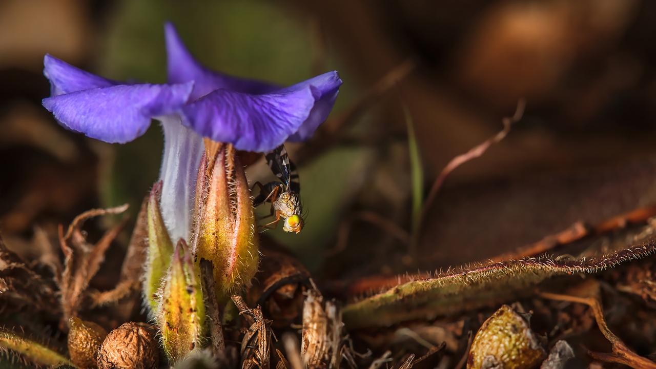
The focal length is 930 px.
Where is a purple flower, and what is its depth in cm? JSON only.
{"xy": [187, 116], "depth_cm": 6.4}
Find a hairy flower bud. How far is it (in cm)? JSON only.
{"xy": [224, 220], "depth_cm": 7.0}
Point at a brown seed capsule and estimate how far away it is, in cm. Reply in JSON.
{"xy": [128, 348], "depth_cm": 6.8}
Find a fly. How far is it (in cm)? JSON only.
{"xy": [282, 191], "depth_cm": 7.6}
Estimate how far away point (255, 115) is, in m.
0.067
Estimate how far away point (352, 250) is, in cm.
9.6
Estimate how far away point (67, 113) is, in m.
0.069
